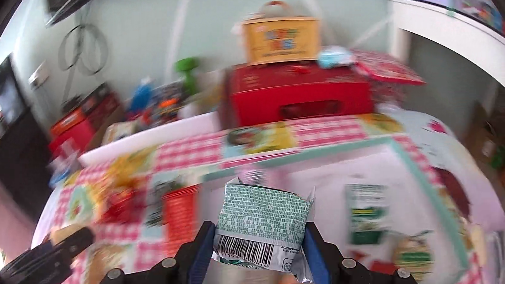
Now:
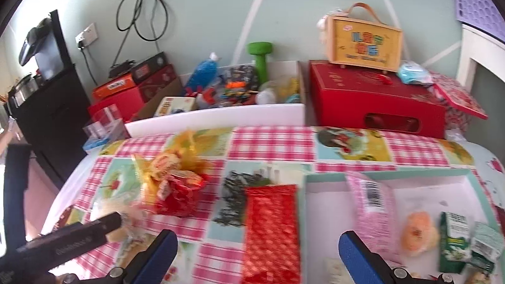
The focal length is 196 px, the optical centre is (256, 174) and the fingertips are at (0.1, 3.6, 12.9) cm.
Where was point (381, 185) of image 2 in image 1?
[269, 171]
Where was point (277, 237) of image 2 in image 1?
[189, 228]
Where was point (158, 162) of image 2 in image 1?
[101, 184]
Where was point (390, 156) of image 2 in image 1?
[293, 142]
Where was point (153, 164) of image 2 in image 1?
[98, 186]
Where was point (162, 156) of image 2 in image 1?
[104, 178]
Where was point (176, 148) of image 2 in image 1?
[114, 170]
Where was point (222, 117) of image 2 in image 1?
[151, 137]
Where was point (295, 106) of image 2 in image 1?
[205, 115]
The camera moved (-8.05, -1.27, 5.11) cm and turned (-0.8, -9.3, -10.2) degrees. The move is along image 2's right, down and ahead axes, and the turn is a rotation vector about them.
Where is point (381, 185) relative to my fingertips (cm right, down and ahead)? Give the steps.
Match in image 1: (269, 171)
Lens distortion: too large to triangulate
Depth ≈ 17.6 cm
Right of the camera ≈ 13.2 cm
Down from the camera ≈ 1.2 cm
From the fingertips = (right, down, depth) - fingertips = (13.2, 1.2, 17.6) - (0.1, 3.6, 12.9) = (13.1, -2.4, 4.7) cm
Between the fingers? no
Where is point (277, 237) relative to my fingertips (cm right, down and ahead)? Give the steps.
Match in image 1: (189, 228)
Lens distortion: too large to triangulate
Depth ≈ 19.0 cm
Right of the camera ≈ 2.2 cm
Down from the camera ≈ 6.4 cm
From the fingertips = (right, down, depth) - fingertips = (2.2, 6.4, 19.0) - (0.1, 3.6, 12.9) = (2.1, 2.8, 6.1) cm
Between the fingers? no
